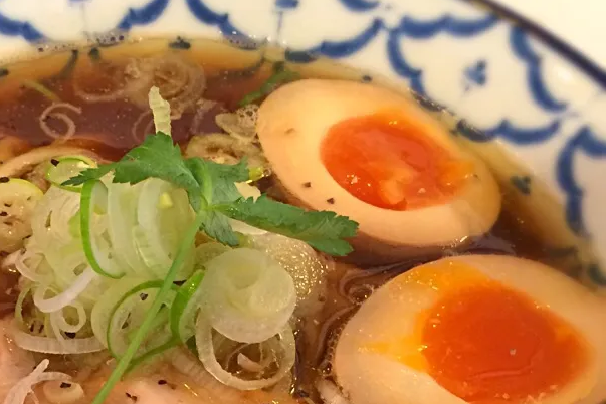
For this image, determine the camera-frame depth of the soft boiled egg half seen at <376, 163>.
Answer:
31.6 centimeters
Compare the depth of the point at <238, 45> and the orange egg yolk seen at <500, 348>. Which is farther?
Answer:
the point at <238, 45>
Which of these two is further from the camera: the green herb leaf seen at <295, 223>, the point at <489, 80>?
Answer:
the point at <489, 80>
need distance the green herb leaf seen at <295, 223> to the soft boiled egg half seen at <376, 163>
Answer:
5.6 centimeters
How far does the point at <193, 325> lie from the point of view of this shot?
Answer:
27.1 centimeters
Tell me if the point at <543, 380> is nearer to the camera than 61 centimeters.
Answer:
yep
